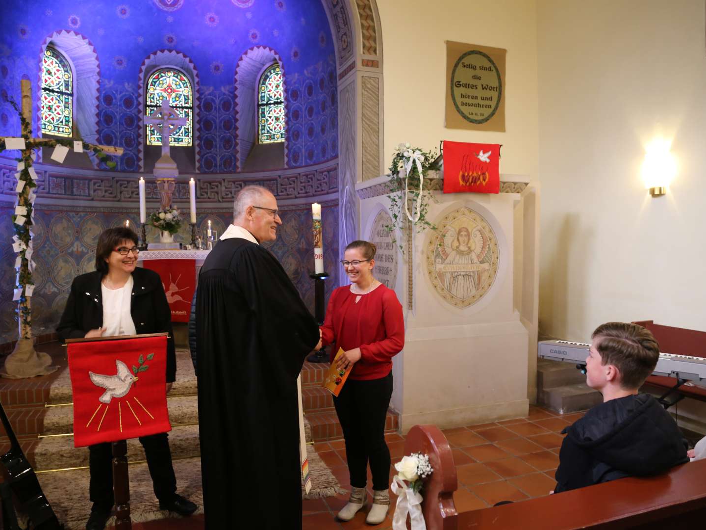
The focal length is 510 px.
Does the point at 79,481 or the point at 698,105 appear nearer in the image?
the point at 79,481

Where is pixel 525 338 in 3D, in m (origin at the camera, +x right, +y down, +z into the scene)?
(1.71, 0.72, 5.09)

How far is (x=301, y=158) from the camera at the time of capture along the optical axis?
28.2ft

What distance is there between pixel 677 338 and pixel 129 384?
447 cm

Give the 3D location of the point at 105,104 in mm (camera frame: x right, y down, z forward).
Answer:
(-4050, -2622, 8433)

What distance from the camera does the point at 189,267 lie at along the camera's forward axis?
585 cm

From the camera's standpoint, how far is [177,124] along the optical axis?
6846 mm

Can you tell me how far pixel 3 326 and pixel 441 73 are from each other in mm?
6466

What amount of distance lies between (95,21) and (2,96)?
2113 mm

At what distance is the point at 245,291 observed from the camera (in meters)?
2.36

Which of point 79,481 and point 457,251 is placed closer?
point 79,481

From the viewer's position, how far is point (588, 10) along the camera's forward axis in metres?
5.79

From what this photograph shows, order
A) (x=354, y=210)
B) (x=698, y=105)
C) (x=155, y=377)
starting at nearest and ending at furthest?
1. (x=155, y=377)
2. (x=698, y=105)
3. (x=354, y=210)

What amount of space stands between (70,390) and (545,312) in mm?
5277

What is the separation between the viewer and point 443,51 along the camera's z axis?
6.18 m

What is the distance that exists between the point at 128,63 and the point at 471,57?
575 cm

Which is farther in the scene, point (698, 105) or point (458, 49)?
point (458, 49)

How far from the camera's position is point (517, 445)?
14.2ft

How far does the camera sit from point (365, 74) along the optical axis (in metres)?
5.89

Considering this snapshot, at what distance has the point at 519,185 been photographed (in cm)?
509

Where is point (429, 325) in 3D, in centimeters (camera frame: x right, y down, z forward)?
(71, 56, 477)

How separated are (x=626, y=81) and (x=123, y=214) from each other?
7.23m

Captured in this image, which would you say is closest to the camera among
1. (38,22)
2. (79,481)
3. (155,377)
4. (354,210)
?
(155,377)
